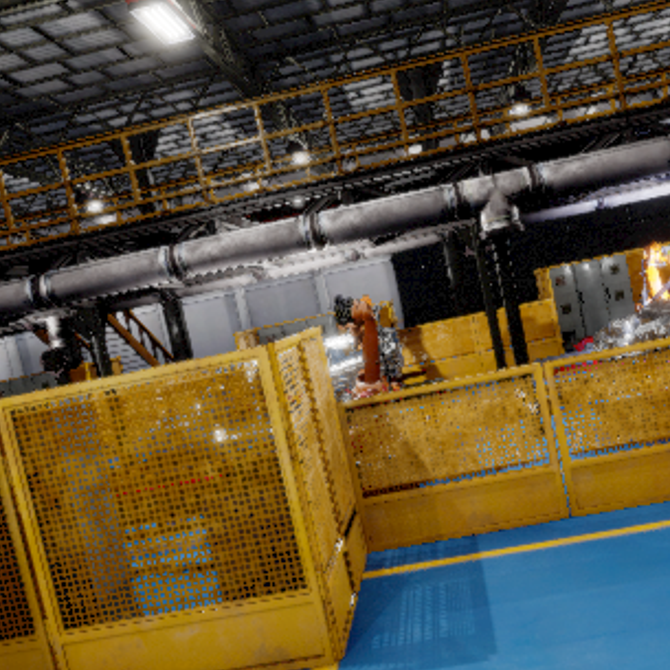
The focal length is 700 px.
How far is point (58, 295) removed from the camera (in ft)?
33.4

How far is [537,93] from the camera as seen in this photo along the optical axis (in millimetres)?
28413

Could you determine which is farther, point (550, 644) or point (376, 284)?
point (376, 284)

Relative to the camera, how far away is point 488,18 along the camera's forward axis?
19.1 meters

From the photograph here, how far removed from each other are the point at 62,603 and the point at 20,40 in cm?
1387

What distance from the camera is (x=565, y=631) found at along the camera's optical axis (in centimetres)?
451

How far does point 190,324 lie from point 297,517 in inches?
1232

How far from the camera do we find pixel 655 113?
9.41 metres

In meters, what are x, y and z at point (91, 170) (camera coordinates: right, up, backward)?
(-8.97, 6.10, -26.99)

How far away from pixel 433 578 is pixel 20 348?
34952 millimetres

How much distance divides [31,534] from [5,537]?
22 cm

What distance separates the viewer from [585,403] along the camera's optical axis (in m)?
6.42

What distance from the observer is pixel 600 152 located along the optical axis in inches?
358

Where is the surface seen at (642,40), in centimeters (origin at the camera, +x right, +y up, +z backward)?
(1068, 1013, -2387)

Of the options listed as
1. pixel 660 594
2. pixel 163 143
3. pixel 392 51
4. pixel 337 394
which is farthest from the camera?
pixel 163 143

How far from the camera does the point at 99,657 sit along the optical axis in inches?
199

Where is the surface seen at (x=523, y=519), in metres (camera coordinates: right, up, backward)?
(1.82, -1.77, -6.56)

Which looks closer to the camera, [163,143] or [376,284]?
[163,143]

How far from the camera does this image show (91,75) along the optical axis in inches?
707

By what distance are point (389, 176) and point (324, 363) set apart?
4.22 meters

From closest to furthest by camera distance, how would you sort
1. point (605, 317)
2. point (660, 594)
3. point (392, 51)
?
point (660, 594)
point (605, 317)
point (392, 51)

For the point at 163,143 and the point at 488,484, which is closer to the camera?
the point at 488,484

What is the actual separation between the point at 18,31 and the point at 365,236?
391 inches
